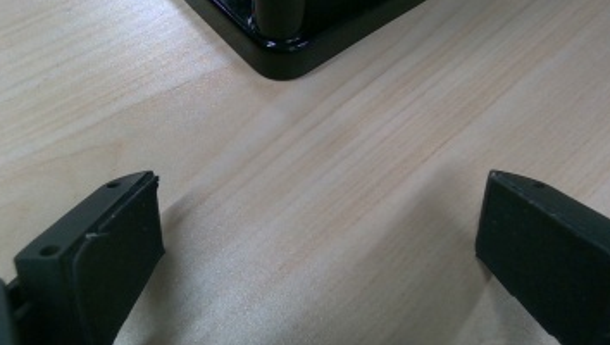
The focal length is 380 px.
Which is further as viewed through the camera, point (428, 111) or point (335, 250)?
point (428, 111)

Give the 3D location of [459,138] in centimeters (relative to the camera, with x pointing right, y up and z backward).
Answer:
(4.8, 1.1, -12.0)

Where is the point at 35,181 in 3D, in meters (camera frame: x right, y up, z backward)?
(-0.080, -0.003, -0.105)

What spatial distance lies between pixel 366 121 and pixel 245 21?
0.168 feet

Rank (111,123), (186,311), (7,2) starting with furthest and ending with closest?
(7,2), (111,123), (186,311)

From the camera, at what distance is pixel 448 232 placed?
0.11 m

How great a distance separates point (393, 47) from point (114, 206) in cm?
10.8

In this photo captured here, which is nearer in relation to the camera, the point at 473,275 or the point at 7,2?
the point at 473,275

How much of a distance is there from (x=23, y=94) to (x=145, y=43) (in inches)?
1.72

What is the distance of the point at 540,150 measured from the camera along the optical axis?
120mm

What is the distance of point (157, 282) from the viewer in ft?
0.31

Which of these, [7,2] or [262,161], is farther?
[7,2]

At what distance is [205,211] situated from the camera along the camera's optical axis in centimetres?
10.5

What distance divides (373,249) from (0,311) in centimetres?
8.1

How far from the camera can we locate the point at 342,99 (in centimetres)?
12.5

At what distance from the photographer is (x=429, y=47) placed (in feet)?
0.45

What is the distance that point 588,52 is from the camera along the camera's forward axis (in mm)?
140

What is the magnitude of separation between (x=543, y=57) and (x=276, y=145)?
0.10 meters

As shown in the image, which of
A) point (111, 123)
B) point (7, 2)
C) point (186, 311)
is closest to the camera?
point (186, 311)

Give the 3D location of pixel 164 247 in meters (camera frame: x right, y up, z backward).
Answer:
(-0.038, -0.020, -0.099)

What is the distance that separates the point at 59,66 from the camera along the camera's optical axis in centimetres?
12.4

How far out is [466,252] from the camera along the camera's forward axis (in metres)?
0.10
